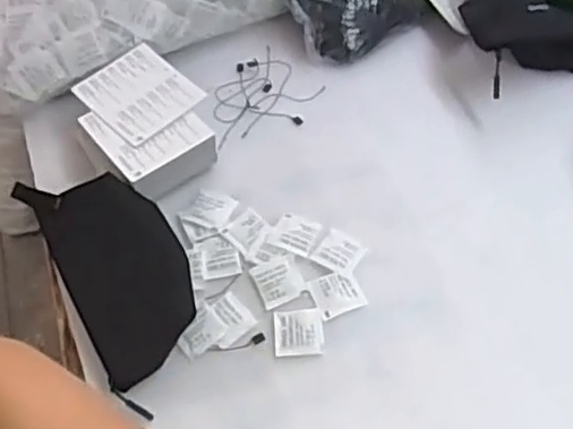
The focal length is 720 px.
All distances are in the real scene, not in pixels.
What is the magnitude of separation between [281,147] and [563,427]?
364 mm

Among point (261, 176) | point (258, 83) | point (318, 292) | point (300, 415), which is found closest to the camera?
point (300, 415)

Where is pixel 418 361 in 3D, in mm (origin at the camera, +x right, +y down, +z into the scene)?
(108, 120, 590)

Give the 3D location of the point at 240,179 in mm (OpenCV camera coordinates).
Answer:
(-44, -34, 700)

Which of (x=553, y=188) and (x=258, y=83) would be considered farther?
(x=258, y=83)

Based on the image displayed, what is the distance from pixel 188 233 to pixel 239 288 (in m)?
0.072

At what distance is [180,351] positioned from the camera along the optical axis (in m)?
0.601

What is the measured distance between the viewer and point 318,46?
0.787 meters

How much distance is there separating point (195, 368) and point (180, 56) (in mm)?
357

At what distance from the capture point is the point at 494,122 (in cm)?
74.7

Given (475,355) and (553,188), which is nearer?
(475,355)

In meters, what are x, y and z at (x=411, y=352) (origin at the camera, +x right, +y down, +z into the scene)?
(0.103, 0.114, 0.594)

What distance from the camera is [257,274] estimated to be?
0.641m

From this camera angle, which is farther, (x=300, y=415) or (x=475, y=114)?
(x=475, y=114)

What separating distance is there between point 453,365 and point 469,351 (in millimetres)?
19

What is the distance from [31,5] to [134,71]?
0.121 metres

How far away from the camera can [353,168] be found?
0.716 metres

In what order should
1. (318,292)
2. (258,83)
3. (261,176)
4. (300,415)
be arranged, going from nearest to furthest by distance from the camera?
(300,415)
(318,292)
(261,176)
(258,83)

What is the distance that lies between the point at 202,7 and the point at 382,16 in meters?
0.196

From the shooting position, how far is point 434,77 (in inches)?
30.62

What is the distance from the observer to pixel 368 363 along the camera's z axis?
591 mm

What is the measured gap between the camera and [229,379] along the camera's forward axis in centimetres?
58.8

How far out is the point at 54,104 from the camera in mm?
738
